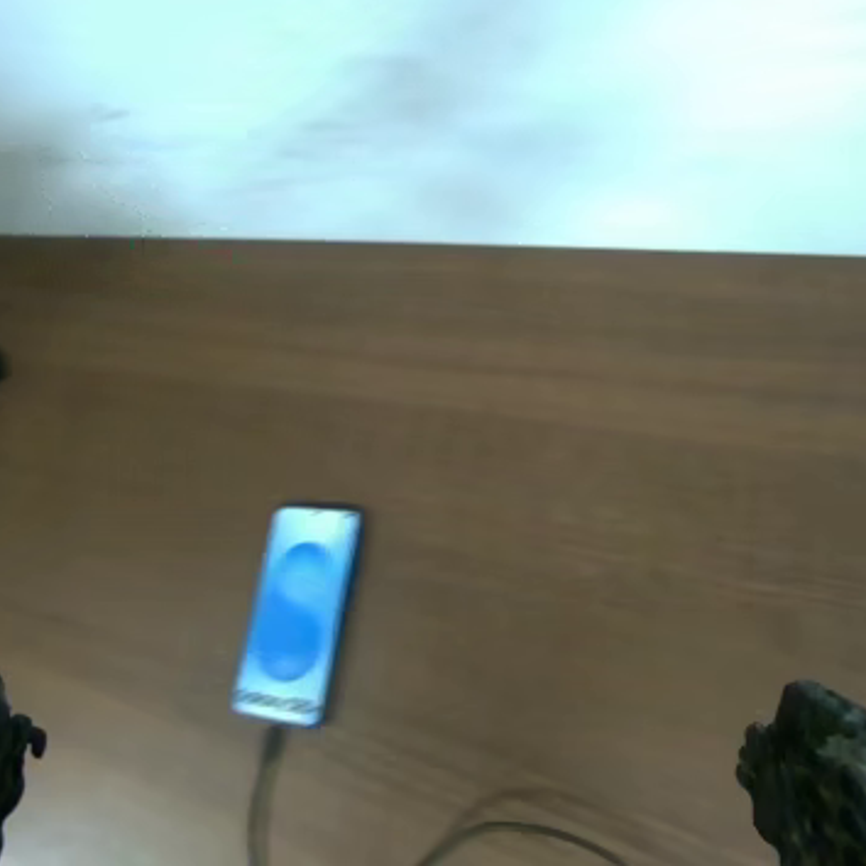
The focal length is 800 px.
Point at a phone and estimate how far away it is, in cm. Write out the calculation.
Pixel: (314, 536)
Opposite edges: (275, 719), (323, 504)
Size in the image = √((323 − 275)² + (719 − 504)²) = 220 px
Actual size ≈ 15.9 cm
Depth = focal length × actual size ÷ size in the image = 800 × 15.9 ÷ 220 = 57.8 cm
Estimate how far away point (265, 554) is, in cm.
62.7
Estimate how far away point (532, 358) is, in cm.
61.2
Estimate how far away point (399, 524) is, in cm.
59.6
